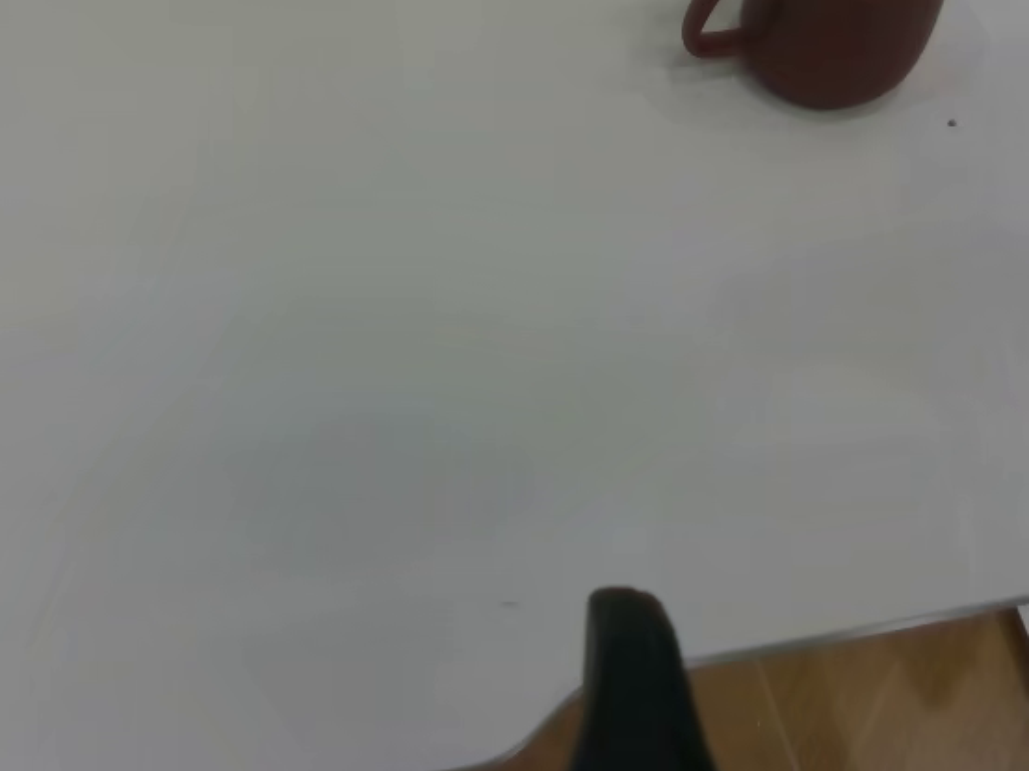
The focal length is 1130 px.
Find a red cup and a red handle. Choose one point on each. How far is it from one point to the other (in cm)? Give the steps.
Red cup: at (836, 21), depth: about 54.1 cm
Red handle: at (701, 8), depth: about 57.0 cm
Gap in the image plane: about 6.0 cm
Depth gap = 57.0 - 54.1 = 2.9 cm
Total distance = sqrt(gap in the image plane^2 + depth gap^2) = sqrt(6.0^2 + 2.9^2) = 6.7 cm
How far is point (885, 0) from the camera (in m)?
0.522
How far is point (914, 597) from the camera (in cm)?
48.3
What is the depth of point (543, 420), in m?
0.518
